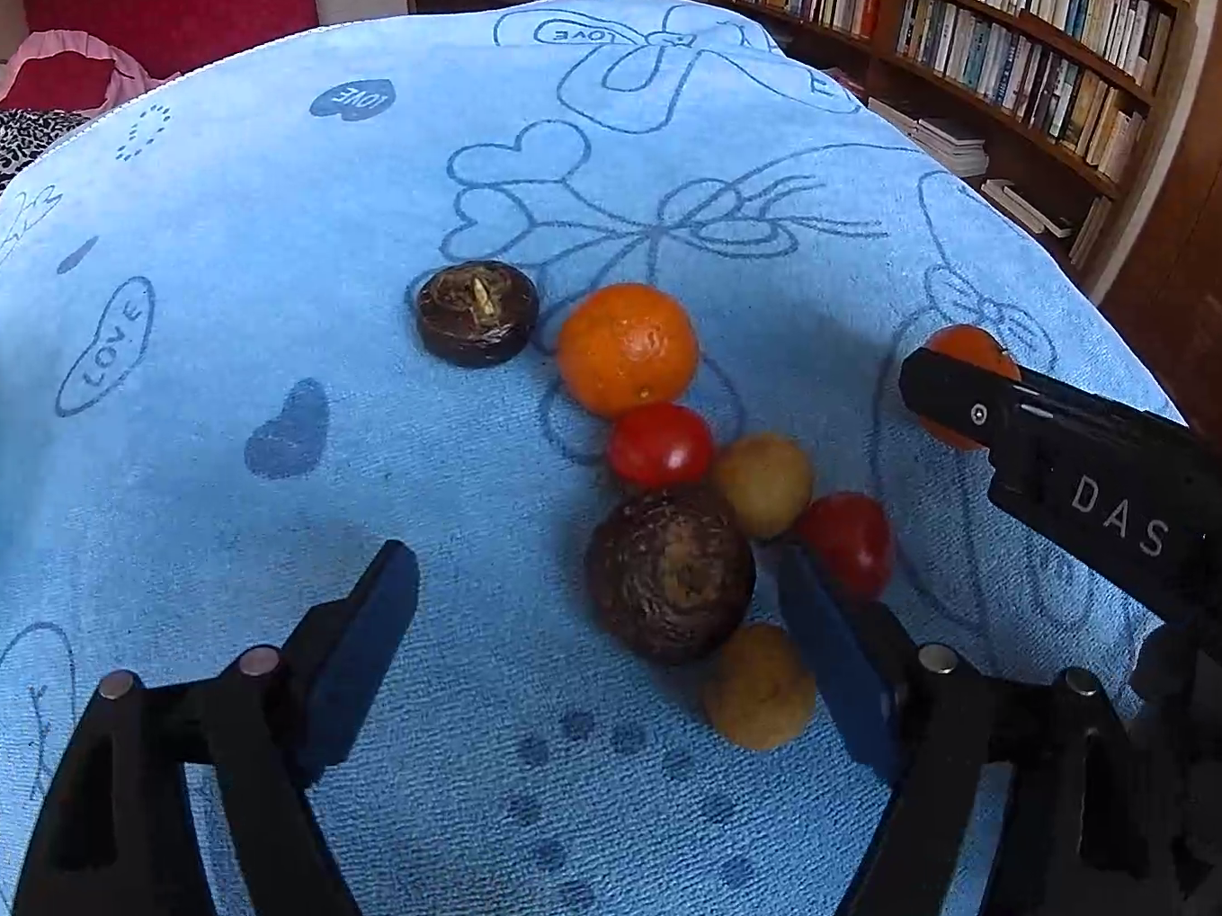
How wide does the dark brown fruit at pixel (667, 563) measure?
My estimate is 3.7cm.

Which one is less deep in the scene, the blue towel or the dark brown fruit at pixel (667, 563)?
Looks like the dark brown fruit.

